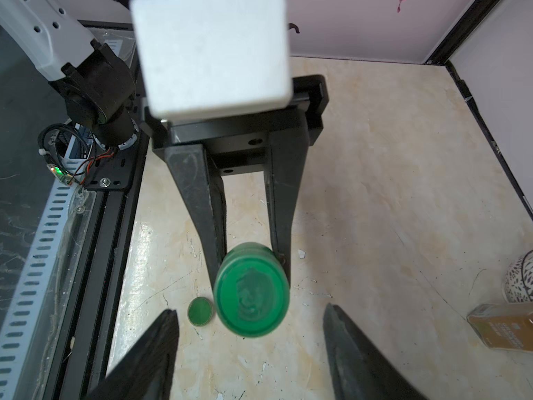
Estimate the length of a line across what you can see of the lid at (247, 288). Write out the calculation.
Actual size: about 3.2 cm
Opposite edges: (216, 278), (288, 301)
Size in the image = sqrt((288 - 216)^2 + (301 - 278)^2) = 76 px
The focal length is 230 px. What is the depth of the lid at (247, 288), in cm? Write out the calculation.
Distance = focal length * actual size / size in the image = 230 * 3.2 / 76 = 9.7 cm
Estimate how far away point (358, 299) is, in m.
0.341
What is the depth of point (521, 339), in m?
0.284
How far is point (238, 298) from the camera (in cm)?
9.7
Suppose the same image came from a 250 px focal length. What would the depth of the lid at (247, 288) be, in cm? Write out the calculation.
Distance = focal length * actual size / size in the image = 250 * 3.2 / 76 = 10.5 cm
